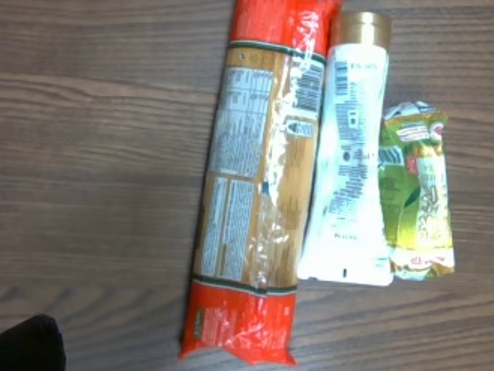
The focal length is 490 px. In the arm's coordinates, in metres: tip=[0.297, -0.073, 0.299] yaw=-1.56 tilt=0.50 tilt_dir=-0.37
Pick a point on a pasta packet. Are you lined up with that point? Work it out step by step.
Pasta packet: pixel (240, 311)
Going straight down, the gripper lands at: (235, 221)
Error right in the image ≈ 0.004 m
Error up in the image ≈ -0.066 m
Image right, in the arm's axes = (cos(yaw), sin(yaw)) = (cos(-1.56), sin(-1.56)) = (0.011, -1.000)
Image up, in the arm's axes = (-sin(yaw), cos(yaw)) = (1.000, 0.011)
Move = error right · image right + error up · image up = 0.004 · (0.011, -1.000) + (-0.066) · (1.000, 0.011) = (-0.066, -0.005) m
Target = tip + move = (0.297, -0.073) + (-0.066, -0.005) = (0.231, -0.078) m
Distance to move = √((-0.066)² + (-0.005)²) = 0.066 m
Lined up (within 0.02 m)? 0.066 ≥ 0.02, so no
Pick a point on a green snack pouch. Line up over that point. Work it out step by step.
Green snack pouch: pixel (415, 194)
Going straight down, the gripper lands at: (235, 221)
Error right in the image ≈ 0.134 m
Error up in the image ≈ 0.021 m
Image right, in the arm's axes = (cos(yaw), sin(yaw)) = (cos(-1.56), sin(-1.56)) = (0.011, -1.000)
Image up, in the arm's axes = (-sin(yaw), cos(yaw)) = (1.000, 0.011)
Move = error right · image right + error up · image up = 0.134 · (0.011, -1.000) + 0.021 · (1.000, 0.011) = (0.022, -0.134) m
Target = tip + move = (0.297, -0.073) + (0.022, -0.134) = (0.319, -0.207) m
Distance to move = √(0.022² + (-0.134)²) = 0.136 m
Lined up before the move (within 0.02 m)? 0.136 ≥ 0.02, so no
